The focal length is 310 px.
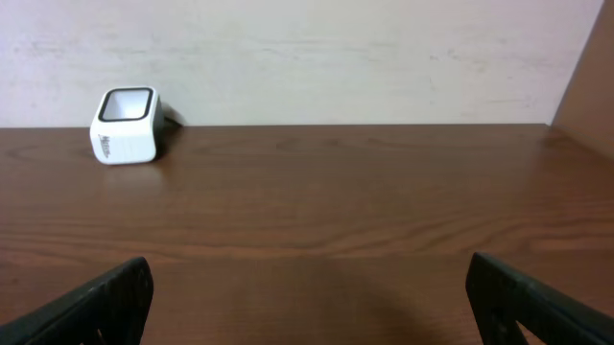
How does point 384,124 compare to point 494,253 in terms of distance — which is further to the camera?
point 384,124

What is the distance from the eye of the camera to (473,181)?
436 millimetres

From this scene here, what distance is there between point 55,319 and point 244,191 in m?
0.36

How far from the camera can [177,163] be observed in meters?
0.48

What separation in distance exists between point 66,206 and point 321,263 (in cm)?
32.9

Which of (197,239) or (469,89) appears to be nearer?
(197,239)

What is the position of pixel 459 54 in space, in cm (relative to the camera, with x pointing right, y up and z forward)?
(26.8, 20.3, 53.5)

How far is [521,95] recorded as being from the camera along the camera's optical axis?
57.9 centimetres

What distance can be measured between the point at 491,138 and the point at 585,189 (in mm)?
167

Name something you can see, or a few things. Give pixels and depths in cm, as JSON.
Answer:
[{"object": "white scanner", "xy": [126, 125], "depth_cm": 45.3}]

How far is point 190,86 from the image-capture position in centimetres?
55.2

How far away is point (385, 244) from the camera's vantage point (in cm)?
33.0

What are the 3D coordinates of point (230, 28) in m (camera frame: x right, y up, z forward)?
(-0.119, 0.232, 0.503)

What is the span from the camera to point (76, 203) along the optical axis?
393mm

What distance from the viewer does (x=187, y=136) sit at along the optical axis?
22.21 inches

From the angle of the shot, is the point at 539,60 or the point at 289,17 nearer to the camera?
the point at 289,17

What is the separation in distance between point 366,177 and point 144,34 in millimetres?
425

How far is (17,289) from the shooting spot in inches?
11.14
